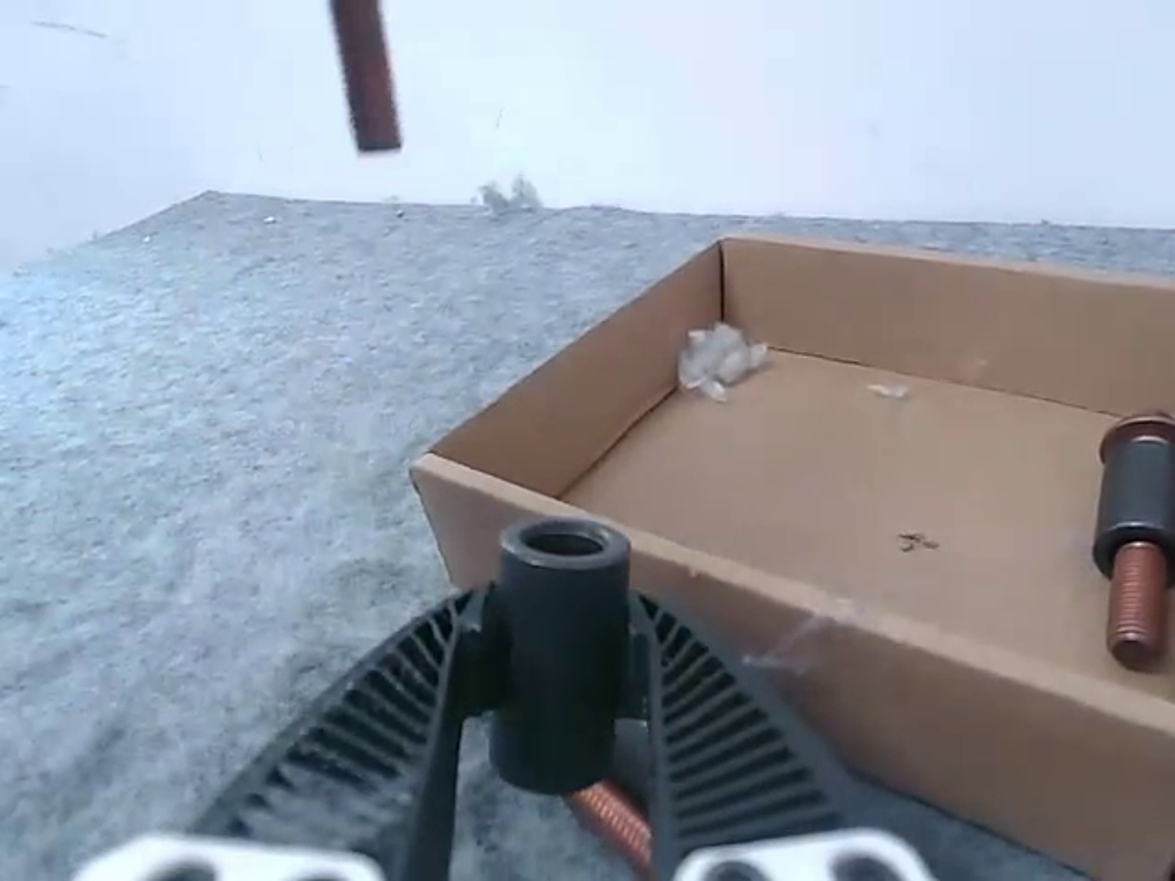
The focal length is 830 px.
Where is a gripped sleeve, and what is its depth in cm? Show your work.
Pixel: (560, 654)
Edge pixels: (558, 516), (558, 793)
Size in pixels = 793 − 516 = 277 px
Real size ≈ 3.9 cm
Depth = focal length × real size ÷ size in pixels = 830 × 3.9 ÷ 277 = 11.7 cm
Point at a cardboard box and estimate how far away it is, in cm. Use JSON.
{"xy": [606, 395], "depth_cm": 25.1}
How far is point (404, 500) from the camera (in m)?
0.258
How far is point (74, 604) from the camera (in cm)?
24.3
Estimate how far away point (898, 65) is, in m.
0.354
